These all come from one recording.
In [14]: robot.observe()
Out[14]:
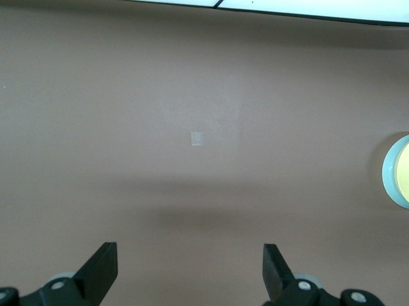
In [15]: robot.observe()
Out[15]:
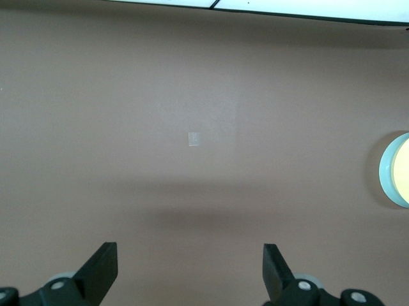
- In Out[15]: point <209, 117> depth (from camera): 545 millimeters
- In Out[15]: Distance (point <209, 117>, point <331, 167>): 299 millimeters
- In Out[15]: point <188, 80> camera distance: 538 millimeters
